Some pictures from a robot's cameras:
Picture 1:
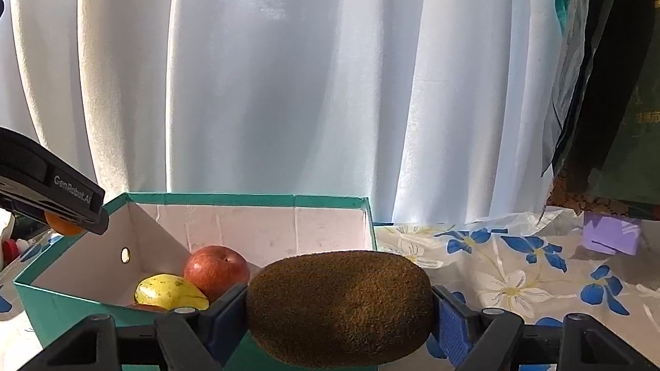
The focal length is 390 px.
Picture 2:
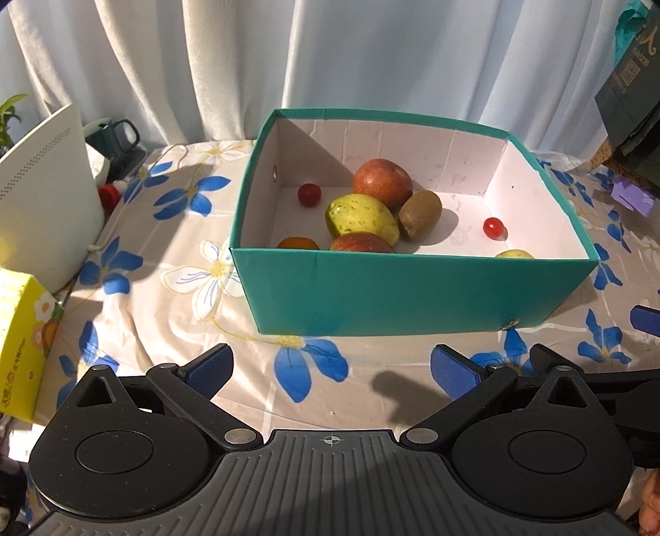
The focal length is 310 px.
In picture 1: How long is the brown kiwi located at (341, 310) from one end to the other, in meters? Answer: Approx. 0.059 meters.
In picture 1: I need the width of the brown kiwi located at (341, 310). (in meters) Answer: Approx. 0.038 meters.
